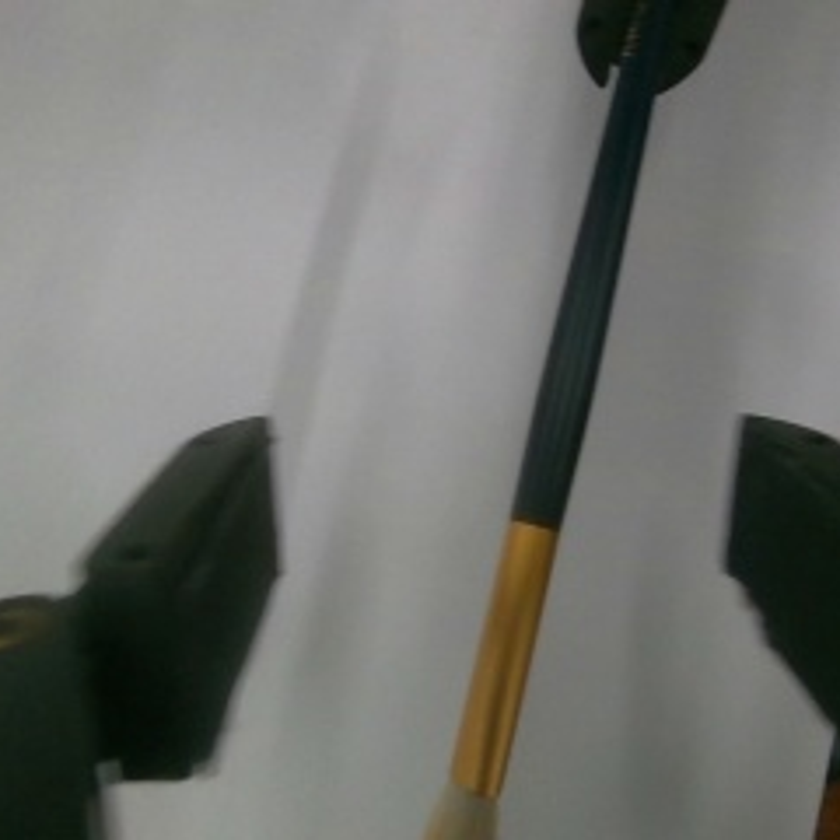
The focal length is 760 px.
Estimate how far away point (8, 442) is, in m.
0.156
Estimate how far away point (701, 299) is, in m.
0.185
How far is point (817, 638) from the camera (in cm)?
7.9
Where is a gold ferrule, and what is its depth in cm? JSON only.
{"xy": [509, 631], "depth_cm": 9.5}
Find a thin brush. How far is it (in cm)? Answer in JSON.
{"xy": [488, 740], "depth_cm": 8.9}
